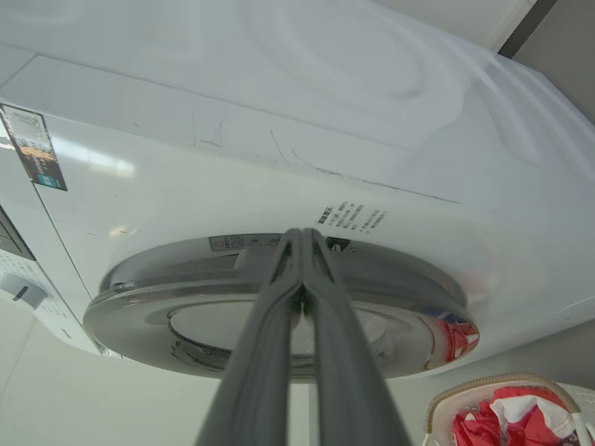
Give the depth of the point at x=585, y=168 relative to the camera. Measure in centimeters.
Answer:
Roughly 38 centimeters.
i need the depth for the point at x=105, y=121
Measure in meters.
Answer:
Roughly 0.18 meters.
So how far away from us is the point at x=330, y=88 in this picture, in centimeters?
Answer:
Roughly 29 centimeters.
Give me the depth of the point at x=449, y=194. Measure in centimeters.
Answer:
Roughly 24 centimeters.
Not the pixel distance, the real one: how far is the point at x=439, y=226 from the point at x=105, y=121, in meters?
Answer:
Roughly 0.25 meters.
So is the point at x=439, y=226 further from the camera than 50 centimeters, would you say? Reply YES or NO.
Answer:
NO.
